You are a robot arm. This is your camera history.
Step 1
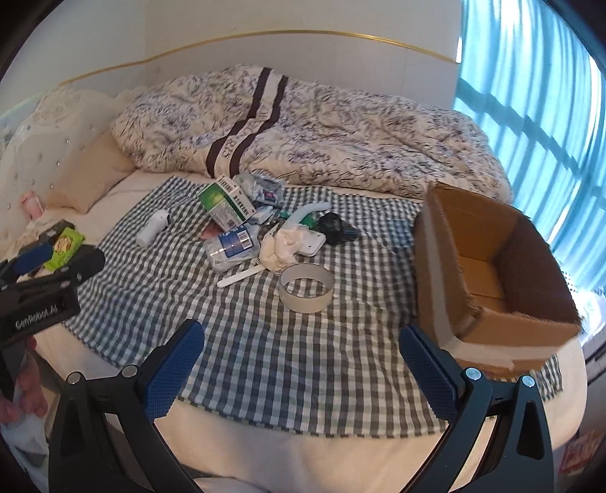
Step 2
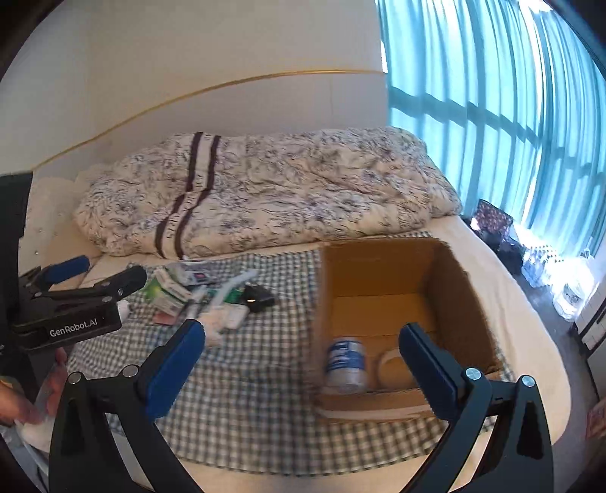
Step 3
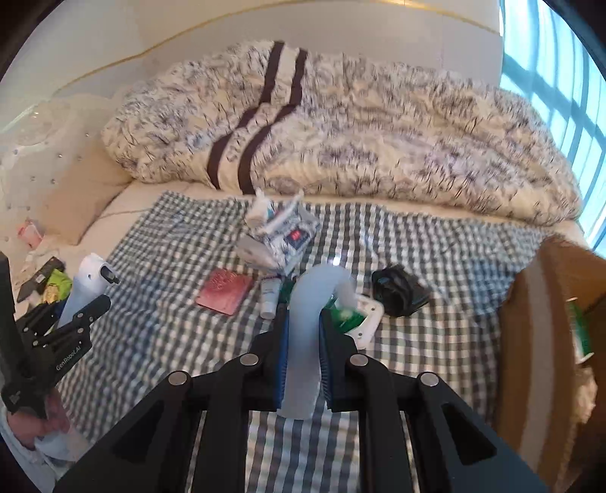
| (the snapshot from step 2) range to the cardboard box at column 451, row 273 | 33.4 cm |
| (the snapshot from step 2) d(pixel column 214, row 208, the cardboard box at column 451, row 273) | 76.3 cm |
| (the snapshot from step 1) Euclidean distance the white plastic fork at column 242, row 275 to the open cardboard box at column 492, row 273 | 50.3 cm |
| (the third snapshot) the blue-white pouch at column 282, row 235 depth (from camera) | 31.6 cm |
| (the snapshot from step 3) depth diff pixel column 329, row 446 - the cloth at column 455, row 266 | -13.0 cm |
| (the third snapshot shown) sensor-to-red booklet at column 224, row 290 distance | 32.2 cm |
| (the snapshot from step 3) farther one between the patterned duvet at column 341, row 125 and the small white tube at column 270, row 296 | the patterned duvet |
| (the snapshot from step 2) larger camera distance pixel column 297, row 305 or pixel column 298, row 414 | pixel column 297, row 305 |
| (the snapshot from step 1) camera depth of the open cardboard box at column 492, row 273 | 37.7 cm |
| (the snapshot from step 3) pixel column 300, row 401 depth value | 12.7 cm |
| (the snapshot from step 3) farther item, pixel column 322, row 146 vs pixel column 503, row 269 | pixel column 322, row 146 |
